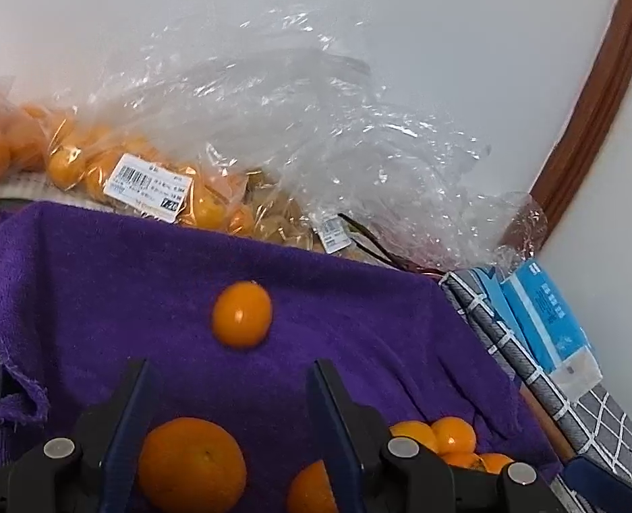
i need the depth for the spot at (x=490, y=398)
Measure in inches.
11.4 inches
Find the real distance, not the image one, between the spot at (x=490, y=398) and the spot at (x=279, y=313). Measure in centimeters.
17.8 centimeters
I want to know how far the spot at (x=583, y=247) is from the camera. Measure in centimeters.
62.9 centimeters
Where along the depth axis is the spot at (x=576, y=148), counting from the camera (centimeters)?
61.5 centimeters
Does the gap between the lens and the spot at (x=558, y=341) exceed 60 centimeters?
No
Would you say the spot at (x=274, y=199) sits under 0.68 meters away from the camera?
Yes
